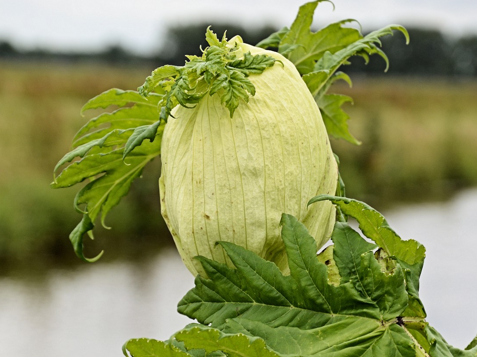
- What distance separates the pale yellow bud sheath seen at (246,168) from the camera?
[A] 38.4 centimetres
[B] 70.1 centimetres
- B
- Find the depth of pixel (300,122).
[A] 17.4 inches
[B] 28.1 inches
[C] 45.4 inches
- B
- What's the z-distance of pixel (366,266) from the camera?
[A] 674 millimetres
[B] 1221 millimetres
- A
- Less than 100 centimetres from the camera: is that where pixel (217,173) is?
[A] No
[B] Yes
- B
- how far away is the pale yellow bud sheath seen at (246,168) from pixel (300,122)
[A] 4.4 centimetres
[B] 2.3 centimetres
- A
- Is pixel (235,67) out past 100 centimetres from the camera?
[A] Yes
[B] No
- B
